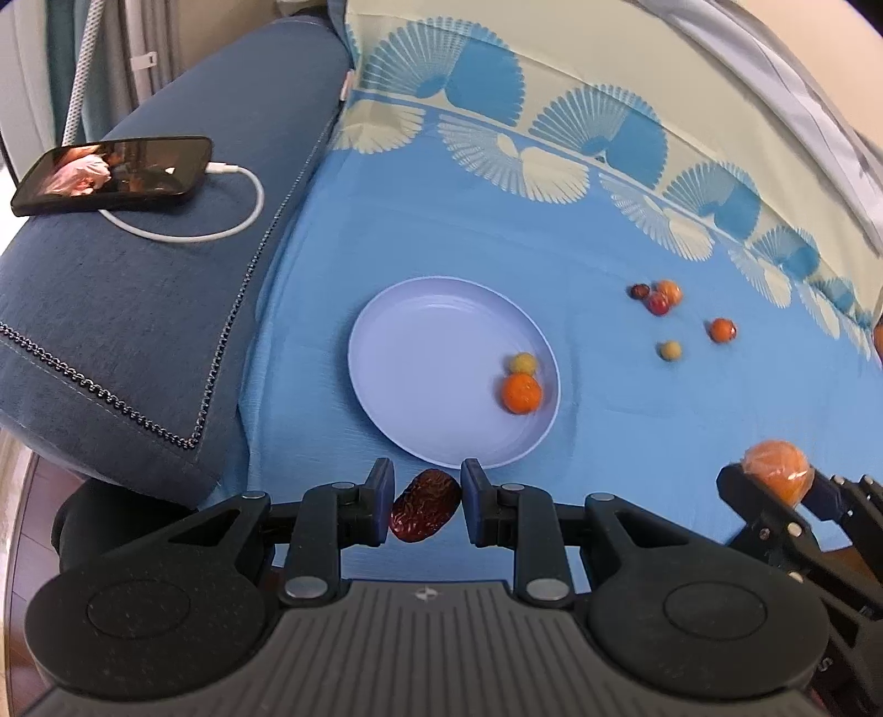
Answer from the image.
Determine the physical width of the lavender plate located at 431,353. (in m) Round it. 0.20 m
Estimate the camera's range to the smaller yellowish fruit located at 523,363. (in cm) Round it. 39 cm
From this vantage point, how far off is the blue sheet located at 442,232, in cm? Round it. 49 cm
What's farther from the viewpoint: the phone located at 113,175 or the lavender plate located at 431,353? The lavender plate
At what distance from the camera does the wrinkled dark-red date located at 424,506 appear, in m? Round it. 0.15 m
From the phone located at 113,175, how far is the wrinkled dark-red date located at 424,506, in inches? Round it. 11 in
